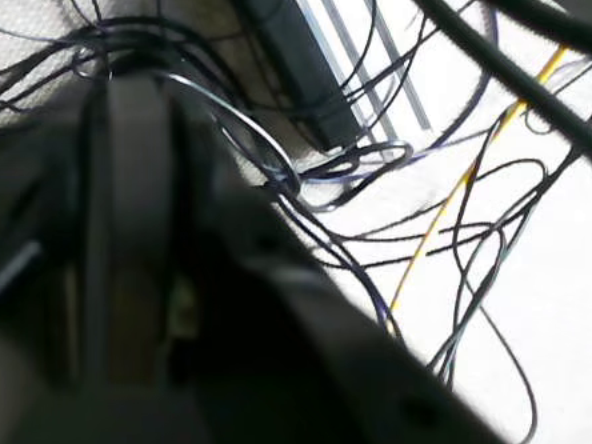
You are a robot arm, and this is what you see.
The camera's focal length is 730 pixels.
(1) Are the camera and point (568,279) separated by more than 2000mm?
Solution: No.
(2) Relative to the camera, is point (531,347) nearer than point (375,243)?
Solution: No.
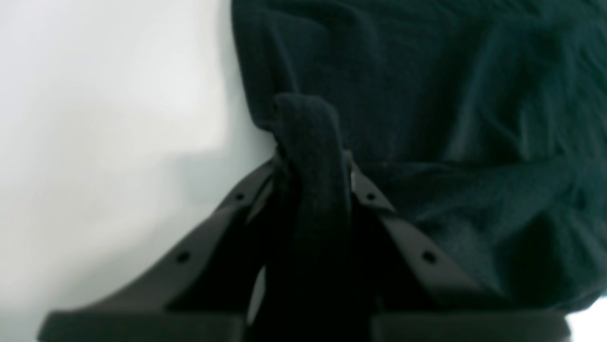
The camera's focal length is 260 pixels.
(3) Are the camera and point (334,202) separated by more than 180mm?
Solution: No.
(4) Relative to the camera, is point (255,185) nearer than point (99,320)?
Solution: No.
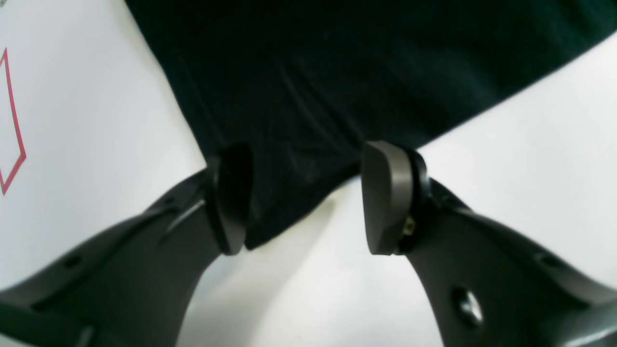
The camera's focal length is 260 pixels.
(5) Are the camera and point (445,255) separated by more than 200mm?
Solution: No.
